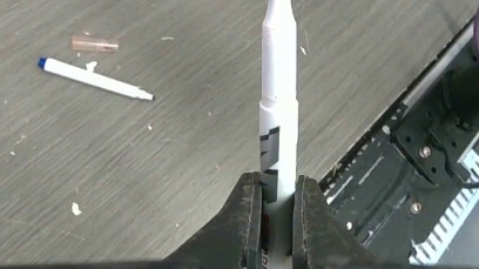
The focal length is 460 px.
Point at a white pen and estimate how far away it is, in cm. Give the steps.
Position in the image: (54, 67)
Opposite edges: (39, 62), (152, 98)
Apparent span = sqrt((152 - 39)^2 + (98 - 62)^2) = 119 px
Actual span: about 8.3 cm
Distance from the camera = focal length * actual span / apparent span = 460 * 8.3 / 119 = 32.1 cm
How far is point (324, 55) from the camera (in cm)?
43.6
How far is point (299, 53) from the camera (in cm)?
42.6
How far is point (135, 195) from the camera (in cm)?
34.1
